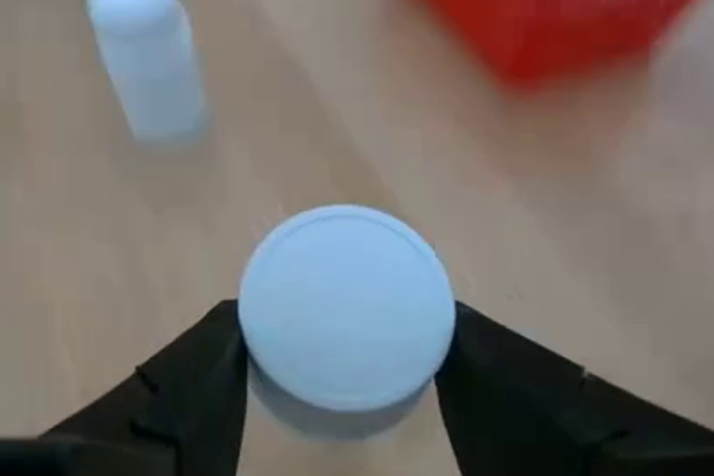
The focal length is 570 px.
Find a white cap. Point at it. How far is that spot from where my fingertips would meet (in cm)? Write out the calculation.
Where the fingertips would meet: at (336, 323), depth ≈ 10.9 cm
White cap: at (345, 309), depth ≈ 9.1 cm
Ahead = object depth − fingertip depth = 9.1 − 10.9 = -1.8 cm
Right of the fingertips ≈ 0.0 cm
Down from the fingertips ≈ -0.5 cm
Straight-line distance = √(ahead² + right² + down²) = √((-1.8)² + 0.0² + (-0.5)²) = 1.9 cm
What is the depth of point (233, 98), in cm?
29.2
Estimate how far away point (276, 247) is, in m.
0.10
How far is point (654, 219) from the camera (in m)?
0.23
